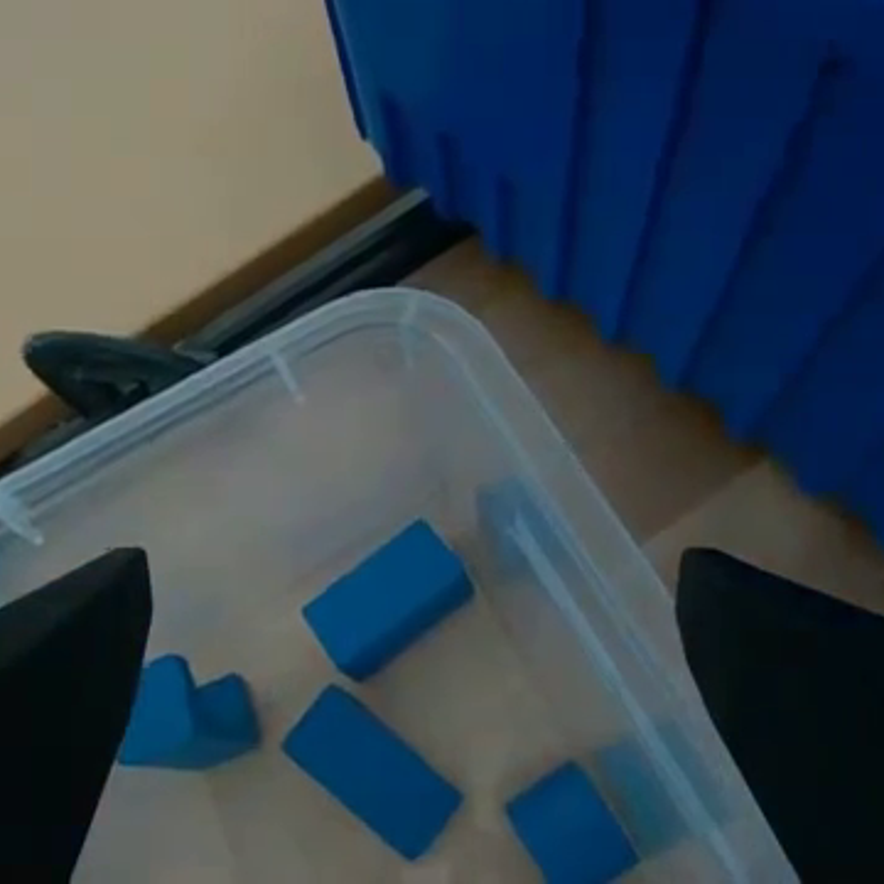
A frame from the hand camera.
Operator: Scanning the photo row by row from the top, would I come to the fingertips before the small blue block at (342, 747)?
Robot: Yes
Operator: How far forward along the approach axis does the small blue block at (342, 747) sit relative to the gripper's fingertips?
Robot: ~14.7 cm
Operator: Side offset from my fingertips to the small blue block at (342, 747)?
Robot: Left 1.4 cm
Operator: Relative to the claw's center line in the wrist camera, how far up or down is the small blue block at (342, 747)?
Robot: Down 15.4 cm
